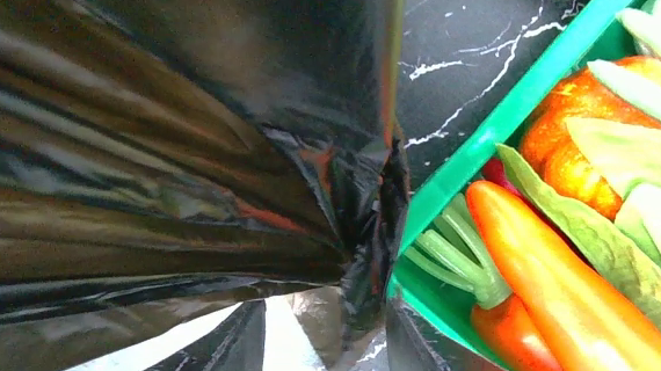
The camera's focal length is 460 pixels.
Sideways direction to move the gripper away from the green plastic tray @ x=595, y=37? left
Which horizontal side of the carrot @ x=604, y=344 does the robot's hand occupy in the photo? left
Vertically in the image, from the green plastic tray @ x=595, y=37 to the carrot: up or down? down
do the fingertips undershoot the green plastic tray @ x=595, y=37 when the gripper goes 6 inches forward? nope
